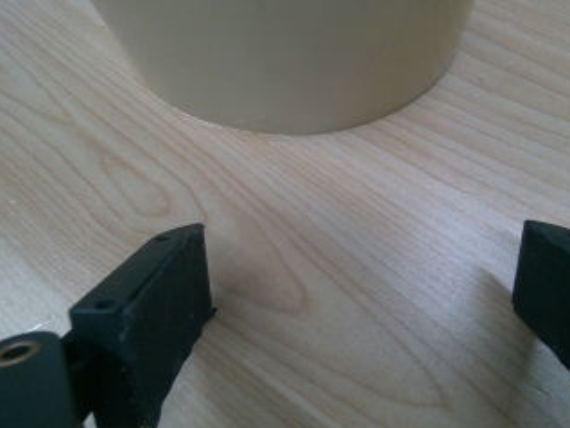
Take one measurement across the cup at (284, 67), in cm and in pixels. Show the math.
Actual span ≈ 10.4 cm
Endpoints: (137, 67), (447, 67)
Apparent span = 447 - 137 = 310 px
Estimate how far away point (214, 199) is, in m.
0.116
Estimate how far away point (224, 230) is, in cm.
11.1
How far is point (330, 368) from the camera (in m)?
0.093
